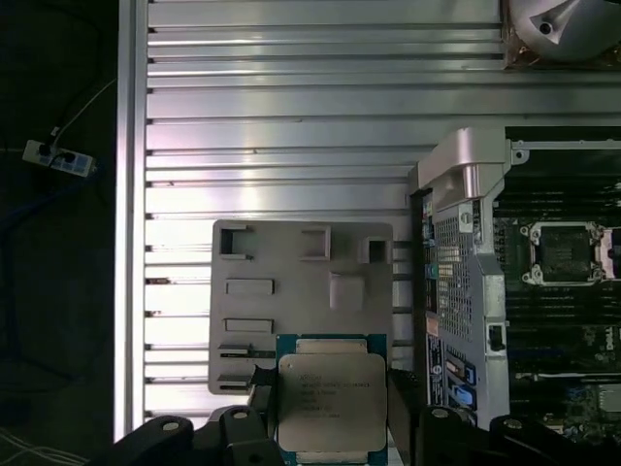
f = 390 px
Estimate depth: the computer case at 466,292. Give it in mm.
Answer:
332
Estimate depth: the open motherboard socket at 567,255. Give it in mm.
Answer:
449
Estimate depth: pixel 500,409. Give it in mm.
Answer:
293
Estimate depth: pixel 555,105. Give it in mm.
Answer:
482
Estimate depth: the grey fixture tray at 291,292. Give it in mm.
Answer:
460
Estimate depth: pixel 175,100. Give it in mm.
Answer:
482
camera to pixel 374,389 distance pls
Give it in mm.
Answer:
152
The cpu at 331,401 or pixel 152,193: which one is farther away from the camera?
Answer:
pixel 152,193
